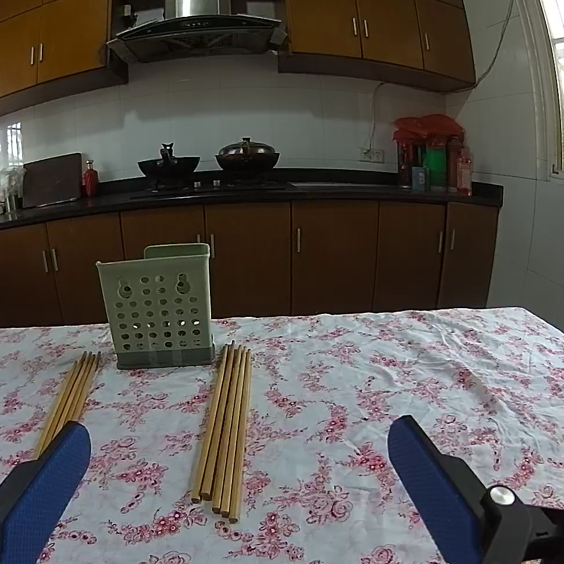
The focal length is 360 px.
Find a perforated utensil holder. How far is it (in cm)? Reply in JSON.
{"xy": [158, 299], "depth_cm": 40.1}
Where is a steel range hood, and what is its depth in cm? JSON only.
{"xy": [197, 26], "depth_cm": 121.7}
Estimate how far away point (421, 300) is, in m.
1.64
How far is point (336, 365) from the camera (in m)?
0.43
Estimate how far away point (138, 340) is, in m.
0.42
